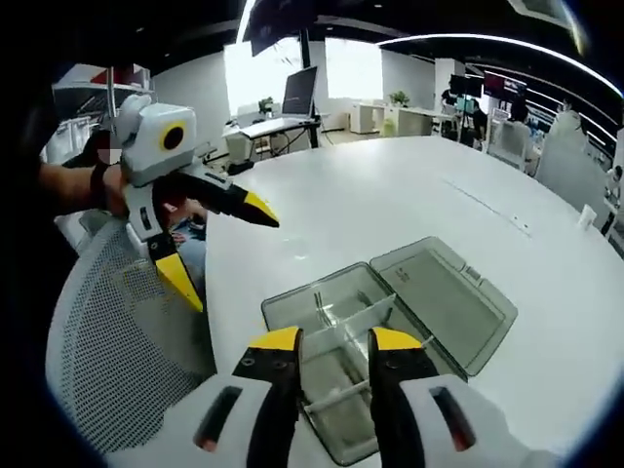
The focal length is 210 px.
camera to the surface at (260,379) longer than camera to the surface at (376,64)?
nope
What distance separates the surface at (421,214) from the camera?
approximately 35.8 cm
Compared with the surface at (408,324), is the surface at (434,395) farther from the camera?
nope
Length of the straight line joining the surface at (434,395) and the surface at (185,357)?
approximately 24.0 cm
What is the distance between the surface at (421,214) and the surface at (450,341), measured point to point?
approximately 26.2 cm
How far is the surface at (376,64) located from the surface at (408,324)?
approximately 579.4 cm
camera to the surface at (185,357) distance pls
approximately 15.9 cm
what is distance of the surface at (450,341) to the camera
approximately 14.3 cm
